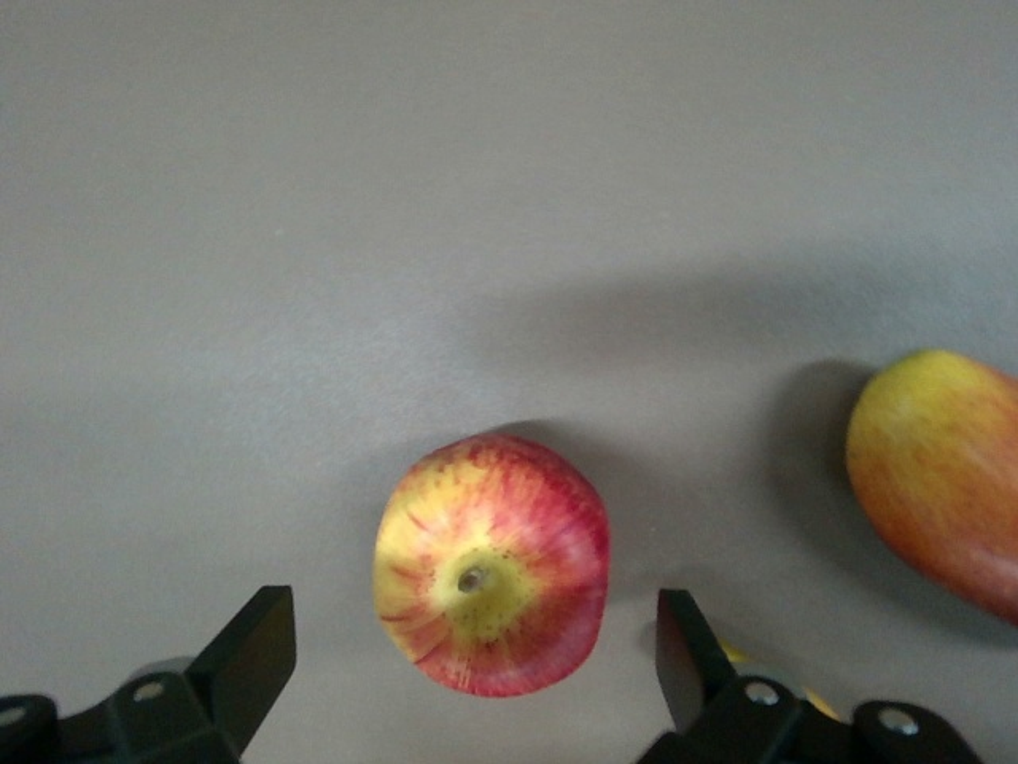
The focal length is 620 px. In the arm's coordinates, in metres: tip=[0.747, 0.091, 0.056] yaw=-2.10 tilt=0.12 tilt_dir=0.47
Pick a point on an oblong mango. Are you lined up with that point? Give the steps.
Oblong mango: at (937, 478)
Spot straight below the gripper: (475, 622)
Offset right in the picture ≈ 0.122 m
Offset up in the picture ≈ 0.037 m
Picture right, in the arm's axes = (cos(yaw), sin(yaw)) = (cos(-2.10), sin(-2.10)) = (-0.505, -0.863)
Picture up, in the arm's axes = (-sin(yaw), cos(yaw)) = (0.863, -0.505)
Move = offset right × picture right + offset up × picture up = 0.122 × (-0.505, -0.863) + 0.037 × (0.863, -0.505) = (-0.030, -0.124) m
Target = tip + move = (0.747, 0.091) + (-0.030, -0.124) = (0.717, -0.033) m
Distance to move = √((-0.030)² + (-0.124)²) = 0.128 m
Lined up (within 0.02 m)? 0.128 ≥ 0.02, so no
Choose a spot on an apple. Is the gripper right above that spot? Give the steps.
Apple: at (490, 567)
Spot straight below the gripper: (475, 622)
Offset right in the picture ≈ 0.004 m
Offset up in the picture ≈ 0.015 m
Picture right, in the arm's axes = (cos(yaw), sin(yaw)) = (cos(-2.10), sin(-2.10)) = (-0.505, -0.863)
Picture up, in the arm's axes = (-sin(yaw), cos(yaw)) = (0.863, -0.505)
Move = offset right × picture right + offset up × picture up = 0.004 × (-0.505, -0.863) + 0.015 × (0.863, -0.505) = (0.011, -0.011) m
Target = tip + move = (0.747, 0.091) + (0.011, -0.011) = (0.758, 0.080) m
Distance to move = √(0.011² + (-0.011)²) = 0.016 m
Lined up (within 0.02 m)? 0.016 < 0.02, so yes
